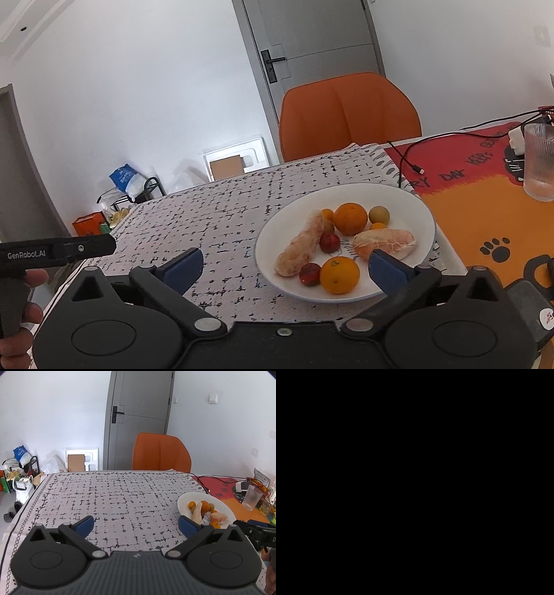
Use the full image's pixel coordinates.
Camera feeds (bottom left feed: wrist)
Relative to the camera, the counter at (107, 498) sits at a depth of 14.9 inches.
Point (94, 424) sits 57.1 inches from the camera.
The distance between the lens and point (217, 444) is 35.7 inches.
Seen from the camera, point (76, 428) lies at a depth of 55.4 inches.
